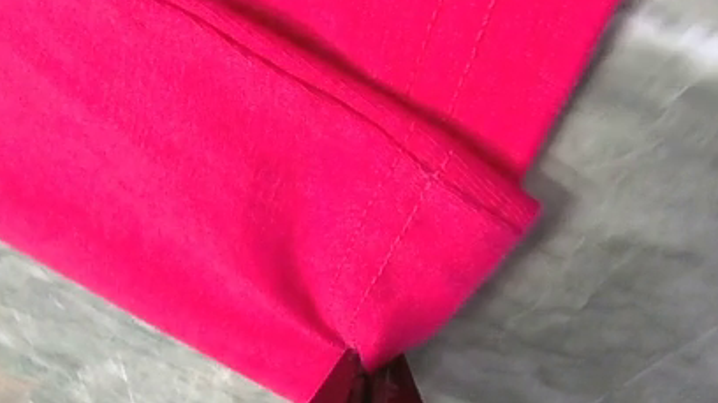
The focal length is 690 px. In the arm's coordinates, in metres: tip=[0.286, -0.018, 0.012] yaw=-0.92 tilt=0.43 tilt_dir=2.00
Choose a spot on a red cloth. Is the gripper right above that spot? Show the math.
Red cloth: at (254, 94)
Where the gripper would land: (380, 356)
Error right in the picture ~ -0.022 m
Error up in the picture ~ 0.059 m
Picture right, in the arm's axes = (cos(yaw), sin(yaw)) = (cos(-0.92), sin(-0.92)) = (0.606, -0.796)
Picture up, in the arm's axes = (-sin(yaw), cos(yaw)) = (0.796, 0.606)
Move = error right * picture right + error up * picture up = -0.022 * (0.606, -0.796) + 0.059 * (0.796, 0.606) = (0.034, 0.053) m
Target = tip + move = (0.286, -0.018) + (0.034, 0.053) = (0.320, 0.035) m
Distance to move = sqrt(0.034**2 + 0.053**2) = 0.063 m
Lined up (within 0.02 m)? 0.063 >= 0.02, so no
